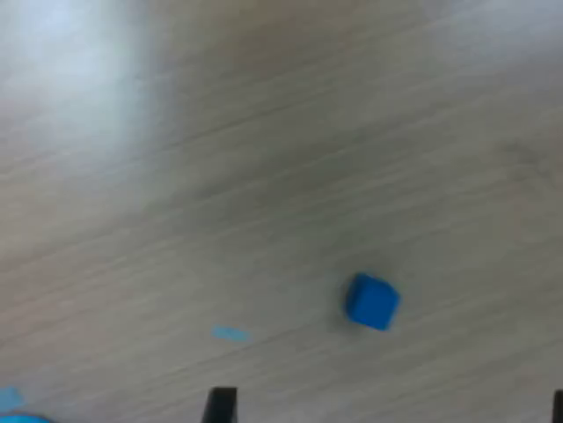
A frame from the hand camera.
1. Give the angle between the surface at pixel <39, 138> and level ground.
0°
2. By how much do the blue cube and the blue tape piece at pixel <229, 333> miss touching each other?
7 cm
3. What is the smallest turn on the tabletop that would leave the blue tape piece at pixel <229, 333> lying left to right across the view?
15°
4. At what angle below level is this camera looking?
78°
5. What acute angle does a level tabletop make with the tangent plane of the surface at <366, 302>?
0°
